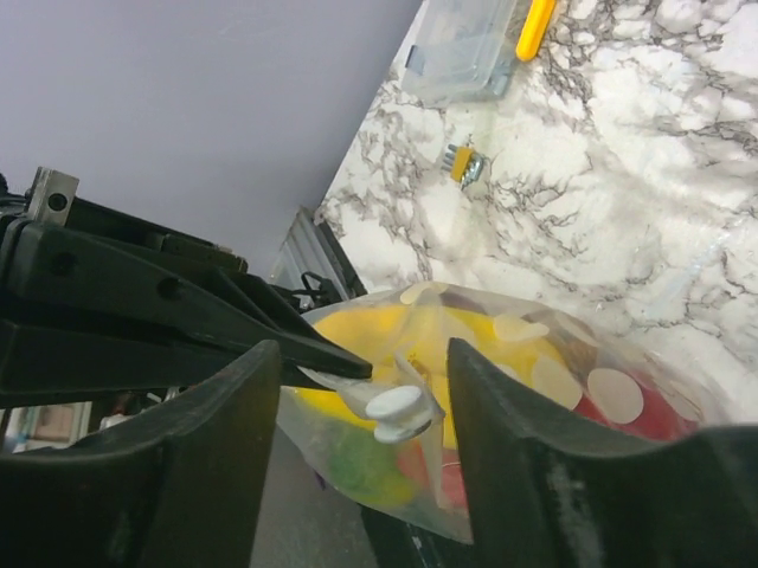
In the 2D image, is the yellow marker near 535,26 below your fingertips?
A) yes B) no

B

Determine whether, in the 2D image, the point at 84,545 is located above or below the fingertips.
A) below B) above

A

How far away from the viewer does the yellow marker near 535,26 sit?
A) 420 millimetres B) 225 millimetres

A

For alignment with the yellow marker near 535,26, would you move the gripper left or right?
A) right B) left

A

